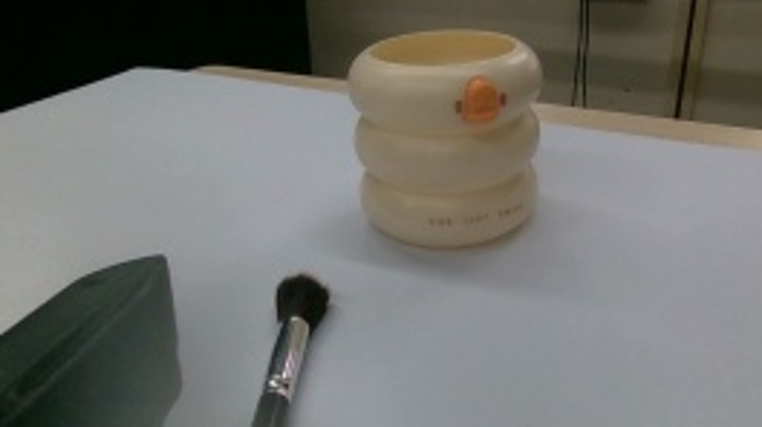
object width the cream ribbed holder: 9.7 cm.
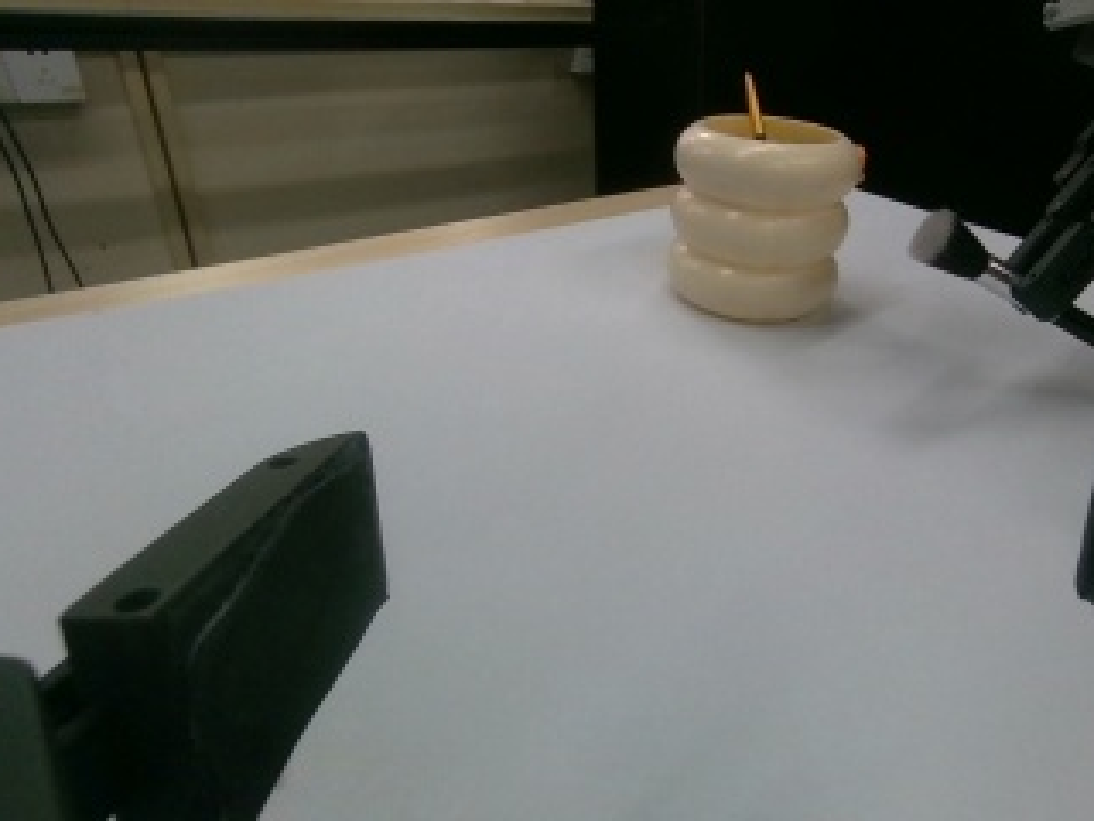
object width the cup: 9.9 cm.
